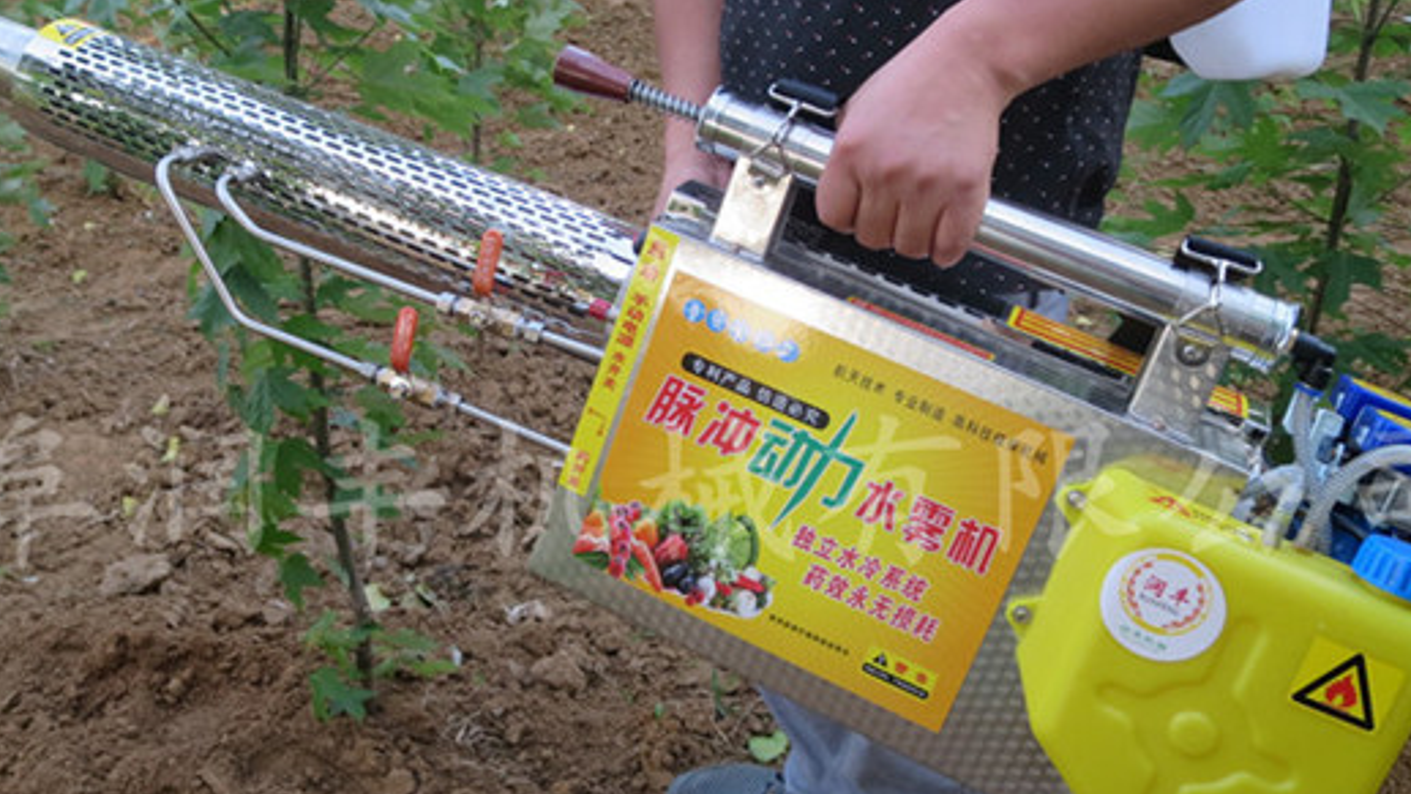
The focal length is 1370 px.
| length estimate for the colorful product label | 27 cm |
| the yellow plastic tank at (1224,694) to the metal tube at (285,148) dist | 69 cm |
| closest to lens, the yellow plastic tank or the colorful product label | the yellow plastic tank |
